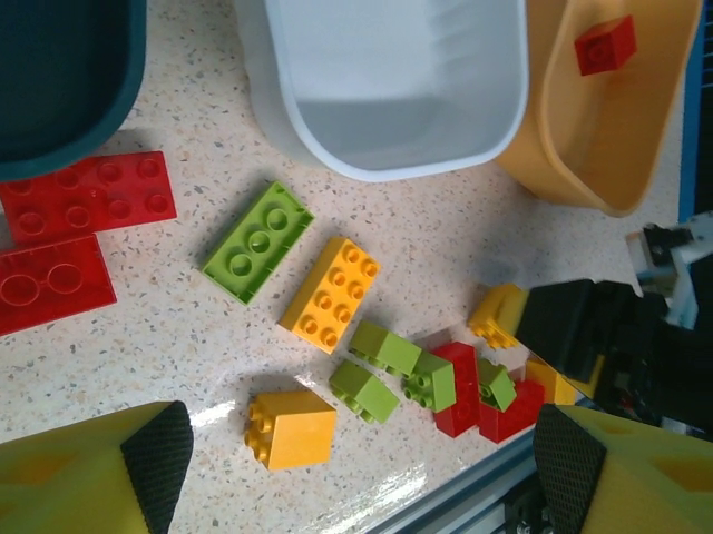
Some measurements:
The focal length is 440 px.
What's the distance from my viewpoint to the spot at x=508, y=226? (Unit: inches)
~14.3 inches
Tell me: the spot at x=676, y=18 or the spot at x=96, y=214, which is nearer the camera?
The spot at x=96, y=214
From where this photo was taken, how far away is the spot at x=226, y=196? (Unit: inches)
~9.2 inches
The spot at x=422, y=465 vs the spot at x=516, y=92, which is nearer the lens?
The spot at x=516, y=92
